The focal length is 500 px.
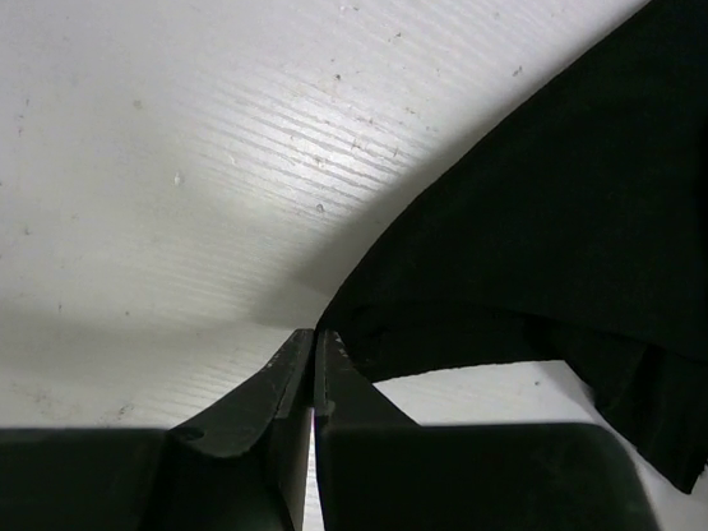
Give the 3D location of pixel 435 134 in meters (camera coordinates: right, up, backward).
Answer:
(0.031, 0.050, -0.194)

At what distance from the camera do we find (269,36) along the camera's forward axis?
16.3 centimetres

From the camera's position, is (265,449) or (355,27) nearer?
(265,449)

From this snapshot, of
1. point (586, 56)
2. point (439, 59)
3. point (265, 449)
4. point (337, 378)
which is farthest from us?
point (586, 56)

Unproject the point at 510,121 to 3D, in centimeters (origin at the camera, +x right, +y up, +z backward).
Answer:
(6.2, 5.7, -20.3)

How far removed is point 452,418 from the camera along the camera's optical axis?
21.7 centimetres

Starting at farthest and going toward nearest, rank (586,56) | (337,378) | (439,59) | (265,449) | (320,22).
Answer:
(586,56) → (439,59) → (320,22) → (337,378) → (265,449)

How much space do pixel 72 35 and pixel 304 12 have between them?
7.2 centimetres

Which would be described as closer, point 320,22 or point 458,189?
point 320,22

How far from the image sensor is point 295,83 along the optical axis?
0.169 meters

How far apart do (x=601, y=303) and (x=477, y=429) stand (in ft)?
0.739

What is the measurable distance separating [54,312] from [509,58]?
0.190 meters

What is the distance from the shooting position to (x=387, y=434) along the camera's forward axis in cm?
3.3

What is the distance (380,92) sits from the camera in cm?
18.2

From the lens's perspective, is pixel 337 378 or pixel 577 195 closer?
pixel 337 378

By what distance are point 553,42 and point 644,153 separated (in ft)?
0.223

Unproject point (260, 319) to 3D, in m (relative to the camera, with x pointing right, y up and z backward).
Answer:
(-0.033, -0.019, -0.175)

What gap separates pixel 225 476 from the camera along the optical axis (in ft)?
0.142

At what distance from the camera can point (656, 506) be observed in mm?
289

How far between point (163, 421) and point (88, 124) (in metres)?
0.099

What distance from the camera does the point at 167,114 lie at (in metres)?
0.154

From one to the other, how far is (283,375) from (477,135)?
0.140m

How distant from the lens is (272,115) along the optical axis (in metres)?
0.167
